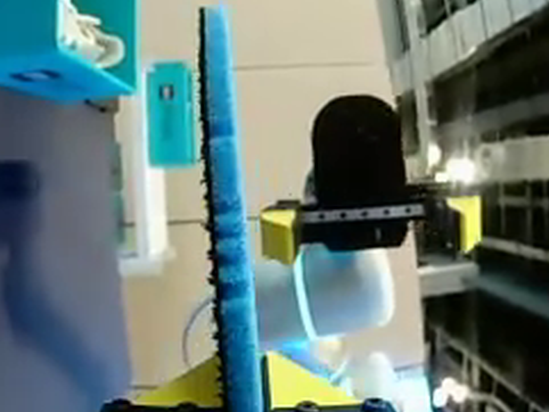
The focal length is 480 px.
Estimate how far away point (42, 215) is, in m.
0.665
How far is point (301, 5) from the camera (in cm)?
259.4
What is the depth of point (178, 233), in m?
2.286
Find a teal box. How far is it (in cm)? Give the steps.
Position in the image: (171, 80)
Edge pixels: (168, 62), (172, 166)
Size in the image = sqrt((172 - 168)^2 + (166 - 62)^2) = 104 px
Real size: about 40.6 cm
Depth = focal length * real size / size in the image = 480 * 40.6 / 104 = 187.4 cm
